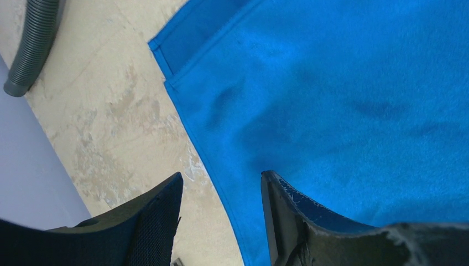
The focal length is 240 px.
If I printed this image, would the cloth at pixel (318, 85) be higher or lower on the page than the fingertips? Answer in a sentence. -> The cloth at pixel (318, 85) is higher in the image.
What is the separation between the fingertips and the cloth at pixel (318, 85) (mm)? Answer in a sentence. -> The fingertips are 84 mm from the cloth.
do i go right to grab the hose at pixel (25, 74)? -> no
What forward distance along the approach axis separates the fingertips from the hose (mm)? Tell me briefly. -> Something like 167 mm.
